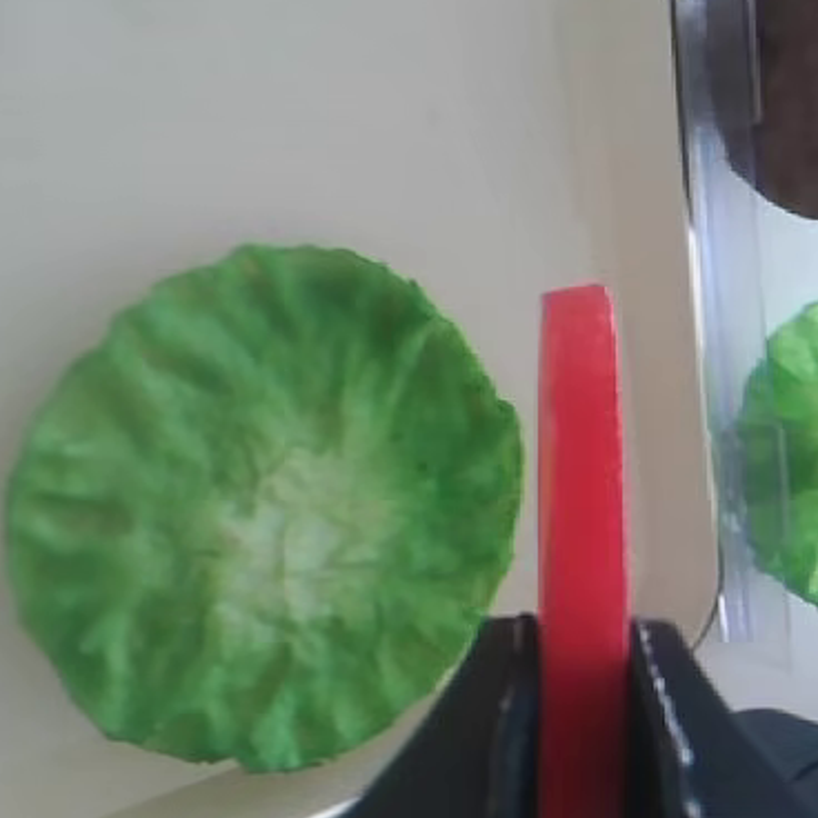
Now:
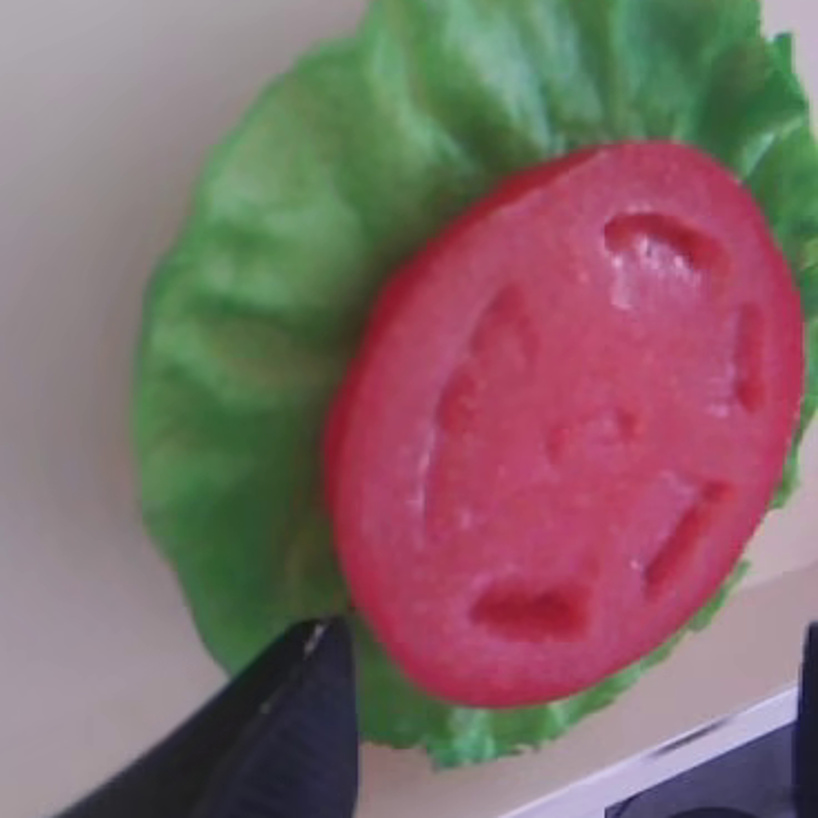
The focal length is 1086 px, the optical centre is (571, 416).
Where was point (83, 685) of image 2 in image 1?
[33, 740]
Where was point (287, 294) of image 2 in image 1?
[91, 486]
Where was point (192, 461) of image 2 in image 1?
[51, 586]
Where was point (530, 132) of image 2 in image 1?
[240, 369]
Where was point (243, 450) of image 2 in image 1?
[82, 577]
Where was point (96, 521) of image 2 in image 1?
[26, 635]
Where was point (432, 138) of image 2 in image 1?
[170, 385]
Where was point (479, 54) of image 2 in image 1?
[189, 335]
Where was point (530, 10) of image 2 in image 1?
[220, 305]
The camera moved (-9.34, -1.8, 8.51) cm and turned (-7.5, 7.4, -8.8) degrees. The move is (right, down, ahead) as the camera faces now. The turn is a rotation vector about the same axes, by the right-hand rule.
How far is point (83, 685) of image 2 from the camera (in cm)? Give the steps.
In image 1: (33, 740)
Lens distortion: small
Corrected for the turn = (33, 740) rotated by (7.5, -7.4, 8.8) degrees = (-173, 509)
Disparity in x = -173 − 83 = -256 px
Pixels from centre = -173 − 571 = -744 px
Depth = (focal length × move right − pixels from centre × move ahead) / disparity = (1086 × (-9.34) − (-744) × 8.51) / (-256) = (-10143.24 − (-6331.44)) / (-256) = -3811.8 / (-256) = 14.9 cm
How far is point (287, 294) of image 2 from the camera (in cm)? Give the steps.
In image 1: (91, 486)
Lens distortion: small
Corrected for the turn = (91, 486) rotated by (7.5, -7.4, 8.8) degrees = (-85, 253)
Disparity in x = -85 − 287 = -372 px
Pixels from centre = -85 − 571 = -656 px
Depth = (focal length × move right − pixels from centre × move ahead) / disparity = (1086 × (-9.34) − (-656) × 8.51) / (-372) = (-10143.24 − (-5582.56)) / (-372) = -4560.68 / (-372) = 12.3 cm
